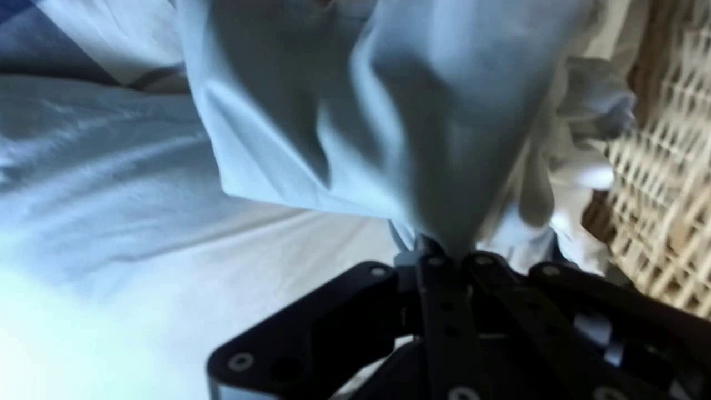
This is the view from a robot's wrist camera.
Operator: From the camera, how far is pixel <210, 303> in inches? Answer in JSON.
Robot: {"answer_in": 13.8}
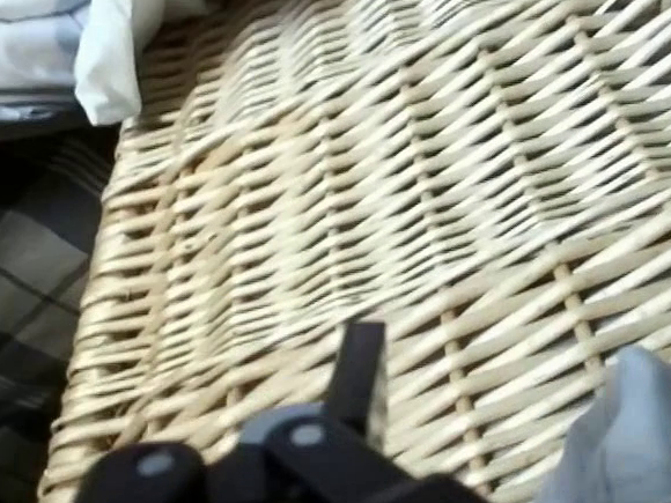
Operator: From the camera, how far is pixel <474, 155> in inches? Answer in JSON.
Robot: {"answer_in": 14.5}
